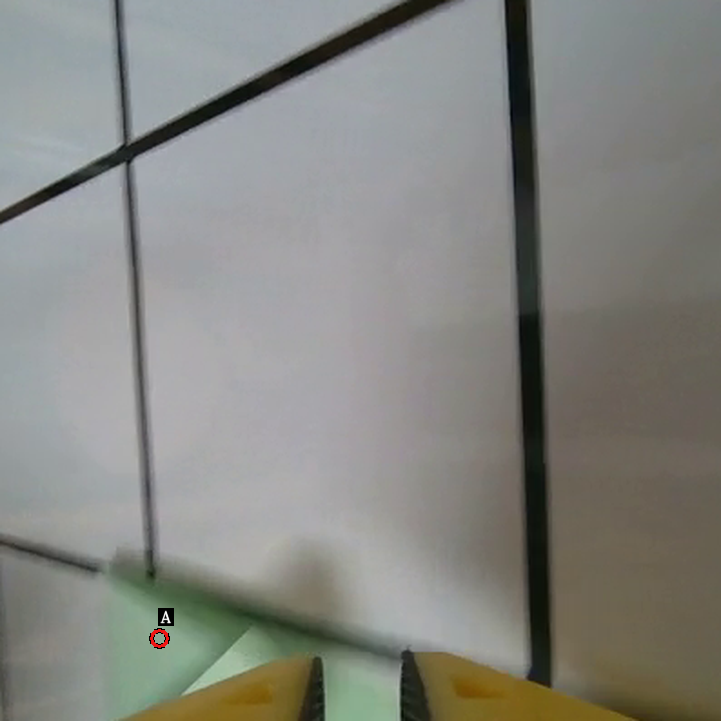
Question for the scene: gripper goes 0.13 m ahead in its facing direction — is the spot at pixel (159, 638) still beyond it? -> nope
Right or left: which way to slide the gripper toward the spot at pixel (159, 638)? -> Left for the spot at pixel (159, 638).
